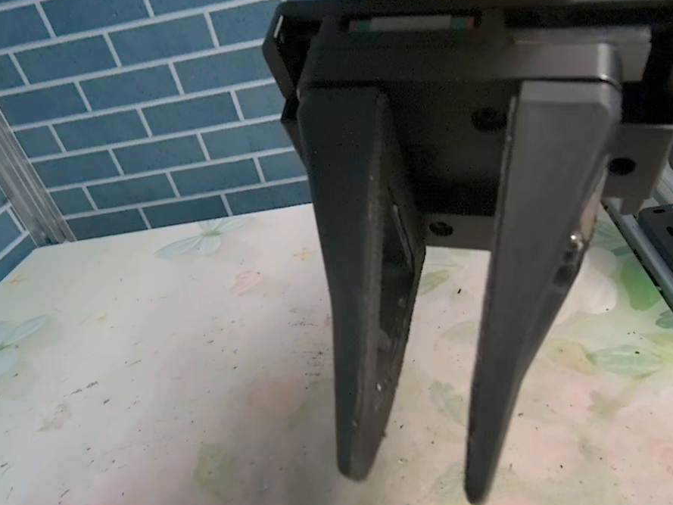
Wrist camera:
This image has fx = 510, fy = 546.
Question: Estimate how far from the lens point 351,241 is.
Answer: 9.5cm

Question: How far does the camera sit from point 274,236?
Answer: 59.6cm

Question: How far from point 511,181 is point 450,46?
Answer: 2.9cm

